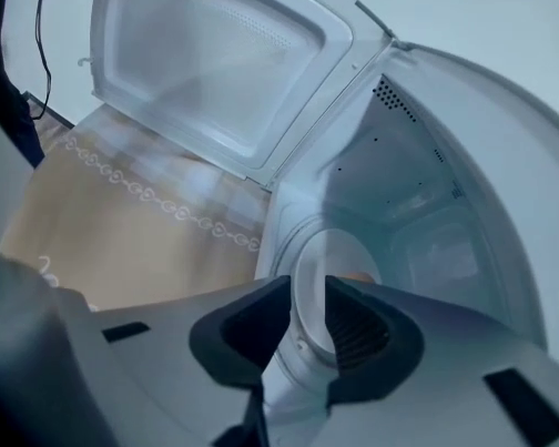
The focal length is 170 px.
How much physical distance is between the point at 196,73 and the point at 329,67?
140 mm

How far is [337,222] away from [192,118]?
0.811 ft

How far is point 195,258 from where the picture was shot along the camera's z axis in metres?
0.184

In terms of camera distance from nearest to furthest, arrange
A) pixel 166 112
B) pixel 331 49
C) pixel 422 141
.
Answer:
pixel 331 49 < pixel 422 141 < pixel 166 112

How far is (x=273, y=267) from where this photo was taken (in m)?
0.175

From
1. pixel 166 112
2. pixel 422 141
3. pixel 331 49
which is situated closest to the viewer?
pixel 331 49

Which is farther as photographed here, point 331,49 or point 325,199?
point 325,199

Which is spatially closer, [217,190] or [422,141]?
[422,141]

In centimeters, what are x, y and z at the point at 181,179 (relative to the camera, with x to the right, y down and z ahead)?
(-12.8, -5.3, 20.0)

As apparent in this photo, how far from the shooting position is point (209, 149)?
206mm

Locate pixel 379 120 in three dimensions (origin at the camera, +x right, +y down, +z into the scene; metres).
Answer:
(0.094, -0.097, 0.122)

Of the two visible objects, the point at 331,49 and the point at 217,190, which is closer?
the point at 331,49

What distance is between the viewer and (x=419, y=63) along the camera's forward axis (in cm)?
5.9

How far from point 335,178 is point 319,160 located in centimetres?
4.4

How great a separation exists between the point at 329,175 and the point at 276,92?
12.2cm

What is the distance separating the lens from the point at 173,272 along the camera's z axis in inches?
6.55

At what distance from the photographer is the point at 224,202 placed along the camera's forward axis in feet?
0.728

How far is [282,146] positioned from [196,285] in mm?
181

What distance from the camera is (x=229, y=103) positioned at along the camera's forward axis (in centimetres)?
15.8

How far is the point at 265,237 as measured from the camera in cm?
19.7

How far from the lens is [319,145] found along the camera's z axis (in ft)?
0.542

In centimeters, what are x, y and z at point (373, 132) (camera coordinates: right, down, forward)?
(9.6, -9.3, 13.9)
